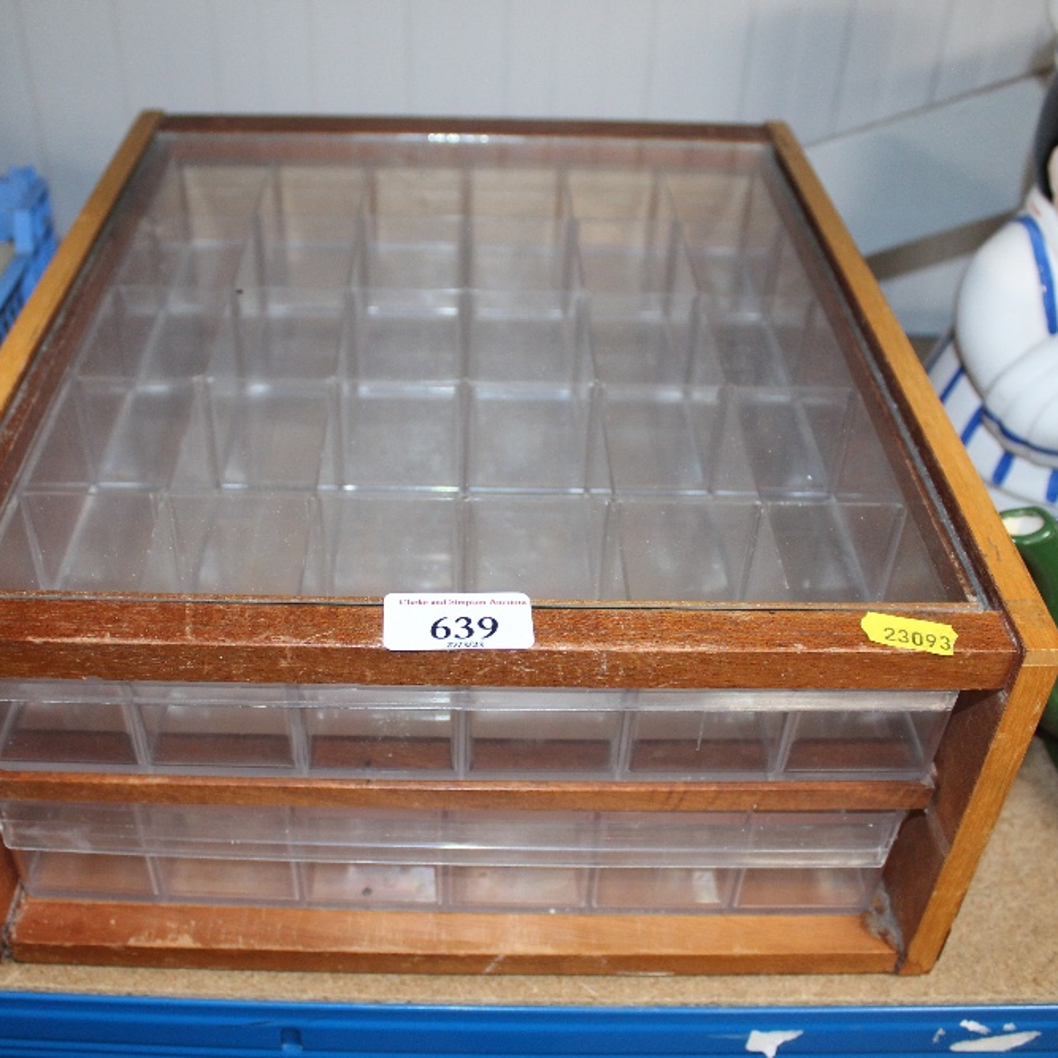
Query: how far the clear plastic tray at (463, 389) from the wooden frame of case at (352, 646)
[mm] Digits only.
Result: 152
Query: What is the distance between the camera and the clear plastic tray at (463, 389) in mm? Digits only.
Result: 587
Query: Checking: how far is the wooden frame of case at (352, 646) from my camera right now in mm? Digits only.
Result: 455
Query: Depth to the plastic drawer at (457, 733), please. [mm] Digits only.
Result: 498
